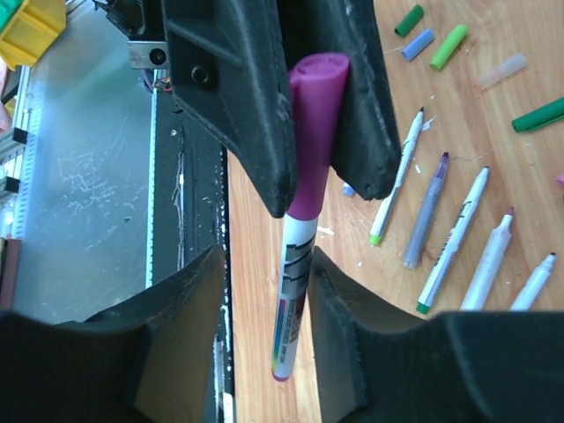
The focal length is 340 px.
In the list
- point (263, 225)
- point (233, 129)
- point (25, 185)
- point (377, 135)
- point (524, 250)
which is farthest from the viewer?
point (25, 185)

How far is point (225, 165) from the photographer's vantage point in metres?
0.425

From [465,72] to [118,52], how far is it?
1.880 ft

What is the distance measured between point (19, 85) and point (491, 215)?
3.239ft

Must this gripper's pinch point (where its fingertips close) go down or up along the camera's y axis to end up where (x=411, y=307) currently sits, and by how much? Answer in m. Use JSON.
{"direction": "down", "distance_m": 0.063}

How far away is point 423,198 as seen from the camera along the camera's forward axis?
0.301 meters

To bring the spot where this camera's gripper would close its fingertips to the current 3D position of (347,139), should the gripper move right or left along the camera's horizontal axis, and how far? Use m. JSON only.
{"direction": "right", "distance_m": 0.022}

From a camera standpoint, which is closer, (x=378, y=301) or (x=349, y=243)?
(x=378, y=301)

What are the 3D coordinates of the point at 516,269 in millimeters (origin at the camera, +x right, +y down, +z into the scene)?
(179, 45, 256)

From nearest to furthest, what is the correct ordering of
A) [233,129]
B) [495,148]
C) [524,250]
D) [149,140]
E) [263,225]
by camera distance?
[233,129] → [524,250] → [495,148] → [263,225] → [149,140]

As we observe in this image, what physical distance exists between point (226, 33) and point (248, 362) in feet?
1.078

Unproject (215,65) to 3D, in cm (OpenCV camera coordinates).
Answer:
(-2.1, -4.7, 11.3)

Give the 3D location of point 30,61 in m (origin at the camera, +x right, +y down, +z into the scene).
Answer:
(-0.565, -0.336, 0.770)

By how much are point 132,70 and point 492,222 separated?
1.871 ft

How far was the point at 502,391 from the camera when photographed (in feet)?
0.098

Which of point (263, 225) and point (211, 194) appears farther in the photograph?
point (211, 194)

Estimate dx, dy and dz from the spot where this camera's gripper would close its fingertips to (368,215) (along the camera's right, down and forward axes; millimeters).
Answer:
(90, -14, 173)

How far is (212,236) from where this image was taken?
408mm

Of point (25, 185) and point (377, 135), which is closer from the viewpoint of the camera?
point (377, 135)

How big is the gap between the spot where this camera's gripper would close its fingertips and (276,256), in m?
0.214

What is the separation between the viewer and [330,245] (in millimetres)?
334

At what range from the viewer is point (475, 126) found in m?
0.293

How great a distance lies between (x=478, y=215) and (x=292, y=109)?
0.257 m

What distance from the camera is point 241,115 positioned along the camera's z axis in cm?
8.9

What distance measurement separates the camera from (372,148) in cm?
7.1

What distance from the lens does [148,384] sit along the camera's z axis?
58 millimetres

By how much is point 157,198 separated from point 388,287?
0.323 metres
